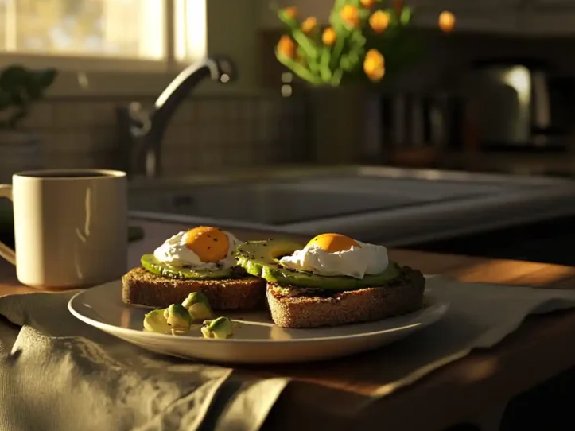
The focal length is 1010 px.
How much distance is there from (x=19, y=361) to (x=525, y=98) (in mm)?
2694

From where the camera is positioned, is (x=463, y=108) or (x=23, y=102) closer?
(x=23, y=102)

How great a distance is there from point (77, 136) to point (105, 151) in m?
0.09

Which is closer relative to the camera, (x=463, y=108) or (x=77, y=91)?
(x=77, y=91)

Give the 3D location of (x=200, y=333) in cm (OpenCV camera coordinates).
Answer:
(-6, 9, 74)

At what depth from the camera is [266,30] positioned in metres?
2.64

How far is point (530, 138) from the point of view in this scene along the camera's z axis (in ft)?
10.6

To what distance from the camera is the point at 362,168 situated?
2508 millimetres

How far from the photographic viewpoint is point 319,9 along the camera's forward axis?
2.52m

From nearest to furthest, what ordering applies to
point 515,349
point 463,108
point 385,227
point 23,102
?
point 515,349 → point 385,227 → point 23,102 → point 463,108

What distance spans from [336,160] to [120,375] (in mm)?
2020

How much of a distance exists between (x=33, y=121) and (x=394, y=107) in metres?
1.07

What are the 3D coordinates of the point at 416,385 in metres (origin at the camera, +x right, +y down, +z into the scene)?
(0.08, 0.11, 0.66)

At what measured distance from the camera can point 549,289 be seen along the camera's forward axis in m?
0.92

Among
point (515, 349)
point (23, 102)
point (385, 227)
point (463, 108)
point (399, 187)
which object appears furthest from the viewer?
point (463, 108)

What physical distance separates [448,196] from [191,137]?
737 millimetres

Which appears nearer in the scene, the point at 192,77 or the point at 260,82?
the point at 192,77

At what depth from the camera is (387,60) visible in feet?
8.15

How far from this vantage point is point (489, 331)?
0.77 metres

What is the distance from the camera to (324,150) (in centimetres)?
269

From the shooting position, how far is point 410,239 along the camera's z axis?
1.62m

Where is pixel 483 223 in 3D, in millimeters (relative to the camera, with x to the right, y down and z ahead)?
(340, 13, 1768)

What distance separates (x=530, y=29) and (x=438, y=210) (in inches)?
65.4
